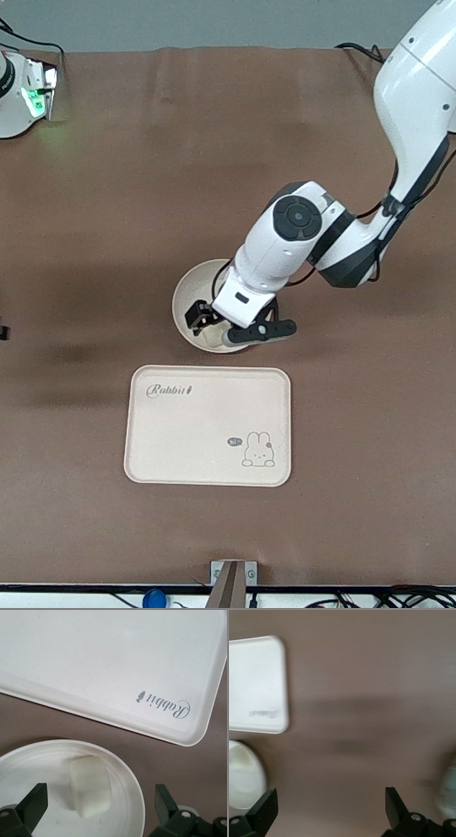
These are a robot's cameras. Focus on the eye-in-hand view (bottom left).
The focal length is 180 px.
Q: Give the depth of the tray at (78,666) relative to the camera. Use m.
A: Approximately 0.199 metres.
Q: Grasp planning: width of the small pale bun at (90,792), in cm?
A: The small pale bun at (90,792): about 4.1 centimetres.
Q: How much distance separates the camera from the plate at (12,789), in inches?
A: That's 7.4 inches.
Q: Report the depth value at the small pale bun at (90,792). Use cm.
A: Somewhere near 18.0 centimetres.
